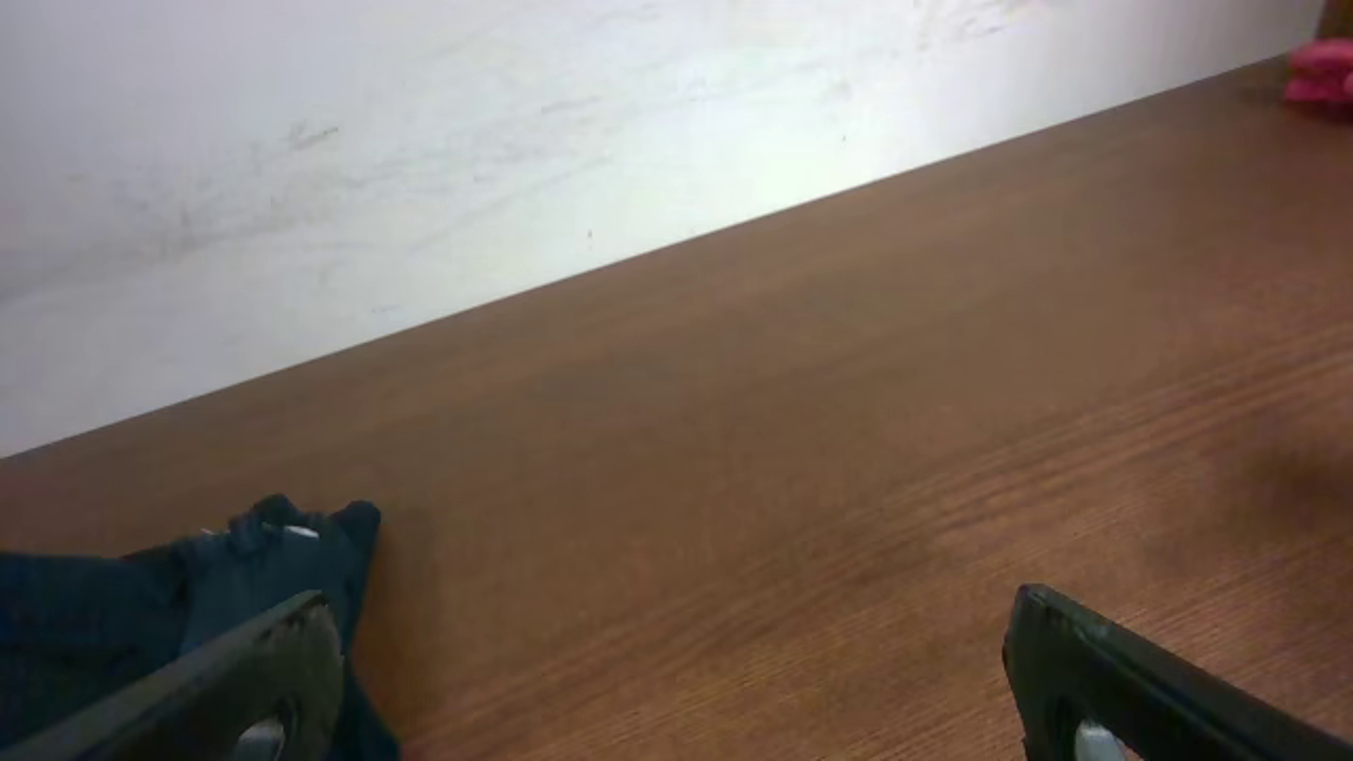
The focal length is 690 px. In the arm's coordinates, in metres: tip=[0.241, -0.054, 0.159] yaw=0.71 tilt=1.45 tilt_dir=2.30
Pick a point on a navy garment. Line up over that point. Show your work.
Navy garment: pixel (100, 616)
Where the gripper would land: below the image
Gap right in the image ≈ -0.291 m
Gap up in the image ≈ 0.140 m
Image right, in the arm's axes = (cos(yaw), sin(yaw)) = (cos(0.71), sin(0.71)) = (0.758, 0.652)
Image up, in the arm's axes = (-sin(yaw), cos(yaw)) = (-0.652, 0.758)
Move = gap right * image right + gap up * image up = -0.291 * (0.758, 0.652) + 0.140 * (-0.652, 0.758) = (-0.312, -0.084) m
New position = tip + move = (0.241, -0.054) + (-0.312, -0.084) = (-0.071, -0.138) m
Distance to move = sqrt((-0.312)^2 + (-0.084)^2) = 0.323 m
Lined up before moving (within 0.02 m)? 0.323 >= 0.02, so no
